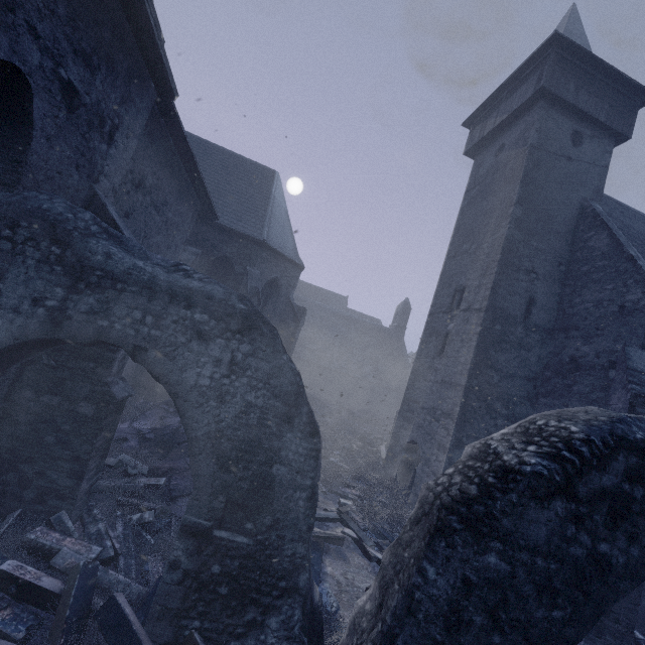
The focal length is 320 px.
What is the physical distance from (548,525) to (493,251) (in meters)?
9.08

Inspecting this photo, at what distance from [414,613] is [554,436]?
1.97 metres

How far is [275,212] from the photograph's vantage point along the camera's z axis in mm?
15898

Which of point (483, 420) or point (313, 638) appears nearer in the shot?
point (313, 638)

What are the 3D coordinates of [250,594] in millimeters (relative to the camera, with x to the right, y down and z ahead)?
(-766, 2888, 3430)

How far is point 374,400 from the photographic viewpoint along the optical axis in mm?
29781

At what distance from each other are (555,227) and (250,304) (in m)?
10.8

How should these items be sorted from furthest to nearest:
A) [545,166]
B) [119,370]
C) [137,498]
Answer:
[545,166]
[137,498]
[119,370]

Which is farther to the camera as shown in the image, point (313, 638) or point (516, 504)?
point (313, 638)

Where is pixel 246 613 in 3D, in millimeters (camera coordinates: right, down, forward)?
(-806, 3080, 3416)

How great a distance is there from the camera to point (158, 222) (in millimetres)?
8523

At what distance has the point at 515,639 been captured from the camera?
8.71ft

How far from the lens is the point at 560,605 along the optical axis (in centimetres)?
269

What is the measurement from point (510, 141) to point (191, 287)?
41.5ft

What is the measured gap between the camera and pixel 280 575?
11.4ft

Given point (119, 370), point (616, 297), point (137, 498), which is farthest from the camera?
point (616, 297)

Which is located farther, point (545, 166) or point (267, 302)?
point (267, 302)

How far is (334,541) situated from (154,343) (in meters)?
5.73

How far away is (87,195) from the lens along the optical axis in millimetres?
4801

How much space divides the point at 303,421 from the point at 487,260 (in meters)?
9.12

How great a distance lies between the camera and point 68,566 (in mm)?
3633

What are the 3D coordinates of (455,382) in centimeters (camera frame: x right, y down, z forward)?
(400, 181, 973)

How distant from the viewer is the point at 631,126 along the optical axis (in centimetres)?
1088
